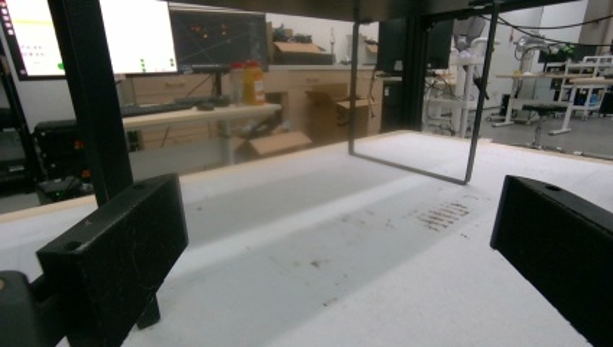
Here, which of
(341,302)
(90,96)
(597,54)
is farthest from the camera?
(597,54)

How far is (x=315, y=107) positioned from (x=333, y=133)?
30.3 centimetres

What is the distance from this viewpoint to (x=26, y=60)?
119.5 centimetres

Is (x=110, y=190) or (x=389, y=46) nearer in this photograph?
(x=110, y=190)

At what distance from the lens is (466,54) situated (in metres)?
2.41

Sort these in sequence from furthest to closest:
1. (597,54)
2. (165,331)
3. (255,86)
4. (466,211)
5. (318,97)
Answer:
(597,54) → (318,97) → (255,86) → (466,211) → (165,331)

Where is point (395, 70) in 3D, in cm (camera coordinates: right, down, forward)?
(63.8, -75.0, 226.2)

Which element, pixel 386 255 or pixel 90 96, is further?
pixel 386 255

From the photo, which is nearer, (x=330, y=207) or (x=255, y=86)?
(x=330, y=207)

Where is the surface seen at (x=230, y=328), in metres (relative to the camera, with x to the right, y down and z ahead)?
(-0.043, 0.087, 0.175)

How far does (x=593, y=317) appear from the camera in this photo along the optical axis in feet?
0.21

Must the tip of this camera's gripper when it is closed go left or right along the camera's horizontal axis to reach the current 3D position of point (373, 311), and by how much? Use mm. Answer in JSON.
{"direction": "right", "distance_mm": 30}

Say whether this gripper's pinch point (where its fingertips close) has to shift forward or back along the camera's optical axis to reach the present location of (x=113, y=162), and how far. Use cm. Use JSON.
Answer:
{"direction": "forward", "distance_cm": 3.2}

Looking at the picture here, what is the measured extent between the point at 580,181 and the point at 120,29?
5.347 ft

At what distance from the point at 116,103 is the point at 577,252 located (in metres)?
0.17

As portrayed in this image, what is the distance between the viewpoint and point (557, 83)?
166.91 inches

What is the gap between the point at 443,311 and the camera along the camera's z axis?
0.607 feet

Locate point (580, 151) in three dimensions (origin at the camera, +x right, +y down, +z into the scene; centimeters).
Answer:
(266.4, -22.3, 303.3)

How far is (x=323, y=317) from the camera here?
182 mm

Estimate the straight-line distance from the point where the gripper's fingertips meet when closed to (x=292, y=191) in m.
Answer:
0.26

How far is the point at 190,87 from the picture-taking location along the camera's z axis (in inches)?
89.47

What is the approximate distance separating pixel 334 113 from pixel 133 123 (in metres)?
1.95

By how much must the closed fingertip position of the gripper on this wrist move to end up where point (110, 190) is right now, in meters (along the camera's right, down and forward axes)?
(-0.102, 0.000, 0.034)

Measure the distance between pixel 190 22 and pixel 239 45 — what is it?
0.27 metres

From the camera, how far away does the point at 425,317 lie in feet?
0.59

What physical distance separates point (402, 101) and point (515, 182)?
5.001 feet

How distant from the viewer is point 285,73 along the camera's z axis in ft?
9.39
